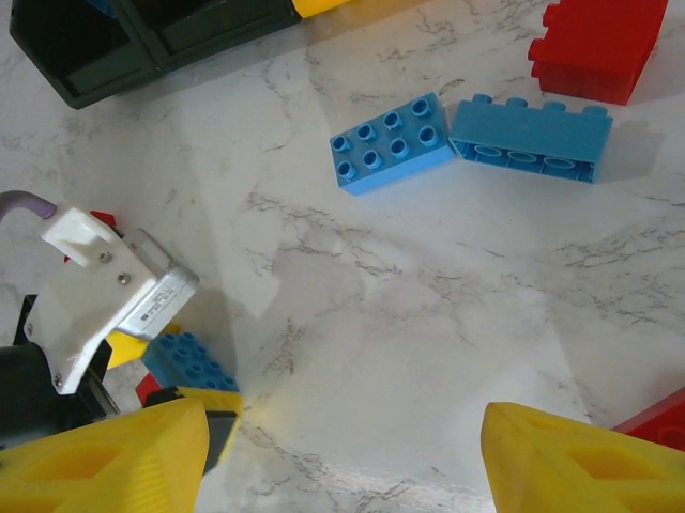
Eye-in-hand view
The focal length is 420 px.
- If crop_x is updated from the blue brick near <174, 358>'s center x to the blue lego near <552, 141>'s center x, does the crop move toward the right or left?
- Right.
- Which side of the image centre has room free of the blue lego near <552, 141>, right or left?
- Left.
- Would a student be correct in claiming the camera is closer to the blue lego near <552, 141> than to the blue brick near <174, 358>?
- Yes.
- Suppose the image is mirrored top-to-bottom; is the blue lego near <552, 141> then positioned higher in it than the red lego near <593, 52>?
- Yes.
